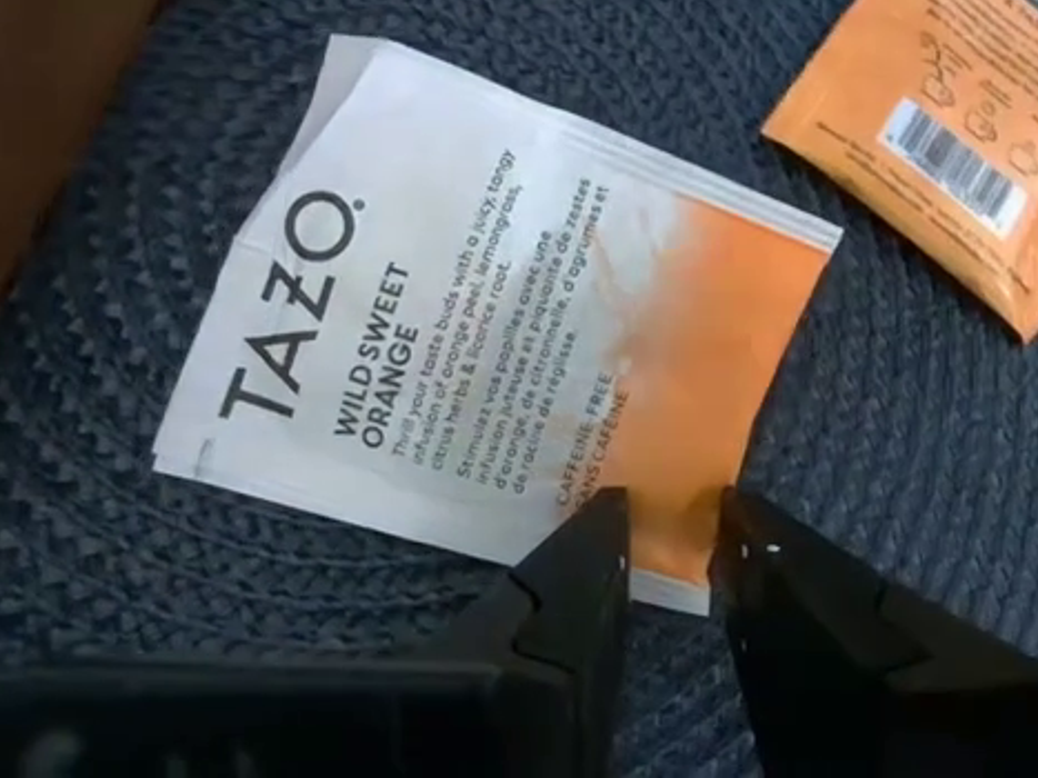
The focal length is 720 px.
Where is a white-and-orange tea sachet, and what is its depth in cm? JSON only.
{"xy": [481, 336], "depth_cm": 11.4}
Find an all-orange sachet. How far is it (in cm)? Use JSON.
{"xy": [967, 134], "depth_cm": 14.6}
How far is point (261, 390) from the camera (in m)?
0.11
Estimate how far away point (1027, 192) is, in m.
0.15
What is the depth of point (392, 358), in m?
0.11
